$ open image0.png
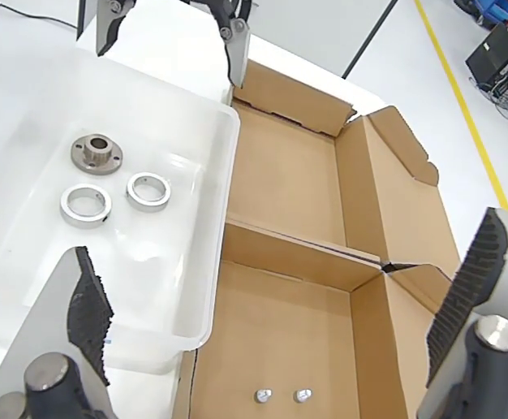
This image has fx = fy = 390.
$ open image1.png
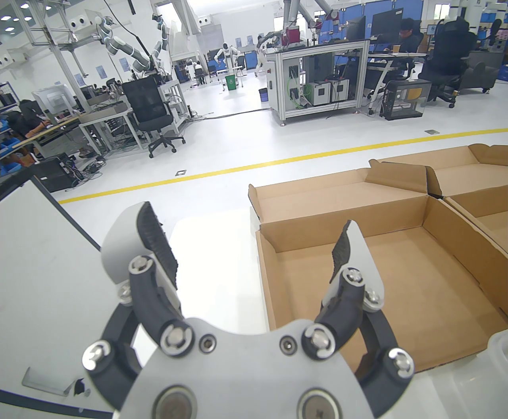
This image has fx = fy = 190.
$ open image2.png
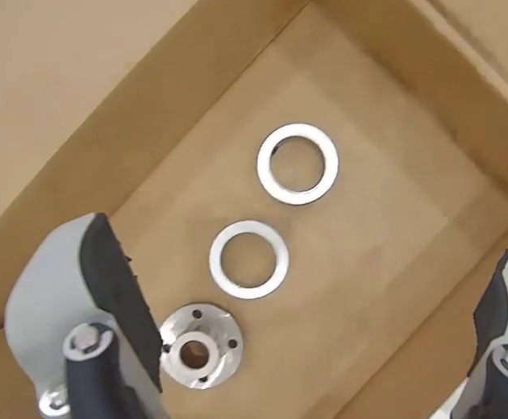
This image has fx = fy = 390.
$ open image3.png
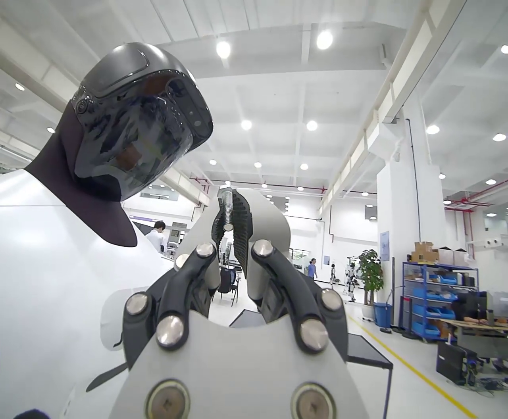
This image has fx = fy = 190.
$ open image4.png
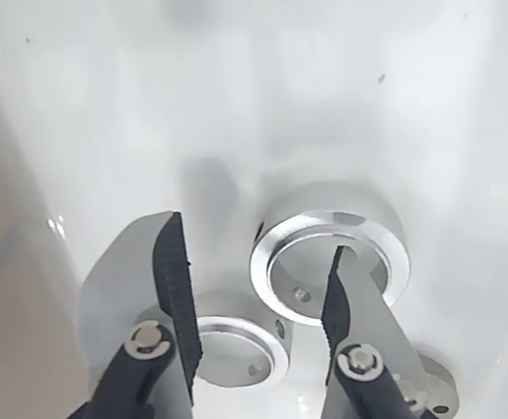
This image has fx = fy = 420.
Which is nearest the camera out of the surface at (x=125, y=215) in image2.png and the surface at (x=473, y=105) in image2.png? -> Pretty sure it's the surface at (x=473, y=105) in image2.png.
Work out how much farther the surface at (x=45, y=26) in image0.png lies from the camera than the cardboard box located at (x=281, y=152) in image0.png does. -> 97.5 centimeters farther.
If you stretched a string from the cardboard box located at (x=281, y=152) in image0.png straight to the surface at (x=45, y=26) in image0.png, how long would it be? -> My estimate is 143.3 centimeters.
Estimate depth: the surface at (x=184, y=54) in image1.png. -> It's 475.1 centimeters away.
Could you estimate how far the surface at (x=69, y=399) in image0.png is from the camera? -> 7.4 centimeters from the camera.
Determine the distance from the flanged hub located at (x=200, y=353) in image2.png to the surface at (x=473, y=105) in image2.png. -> I'd say 22.5 centimeters.
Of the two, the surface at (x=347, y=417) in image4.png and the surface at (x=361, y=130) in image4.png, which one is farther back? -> I'd go with the surface at (x=361, y=130) in image4.png.
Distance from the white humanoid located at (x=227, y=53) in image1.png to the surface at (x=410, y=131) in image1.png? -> Roughly 517.4 centimeters.
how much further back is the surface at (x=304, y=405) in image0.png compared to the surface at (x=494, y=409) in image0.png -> It's 33.2 centimeters deeper.
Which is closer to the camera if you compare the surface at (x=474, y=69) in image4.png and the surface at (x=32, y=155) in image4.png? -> It's the surface at (x=474, y=69) in image4.png.
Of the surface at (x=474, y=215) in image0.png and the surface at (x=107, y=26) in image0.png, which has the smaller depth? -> The surface at (x=107, y=26) in image0.png is closer to the camera.
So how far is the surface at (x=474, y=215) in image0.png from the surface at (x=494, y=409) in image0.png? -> About 238.9 centimeters.
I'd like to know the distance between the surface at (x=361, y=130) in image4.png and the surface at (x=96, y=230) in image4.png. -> Estimated: 9.5 centimeters.
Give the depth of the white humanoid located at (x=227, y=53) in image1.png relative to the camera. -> About 509.0 centimeters.
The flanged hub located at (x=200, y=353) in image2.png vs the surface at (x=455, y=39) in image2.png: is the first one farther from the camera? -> Yes.
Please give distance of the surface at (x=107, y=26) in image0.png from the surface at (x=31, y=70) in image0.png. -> Estimated: 133.1 centimeters.
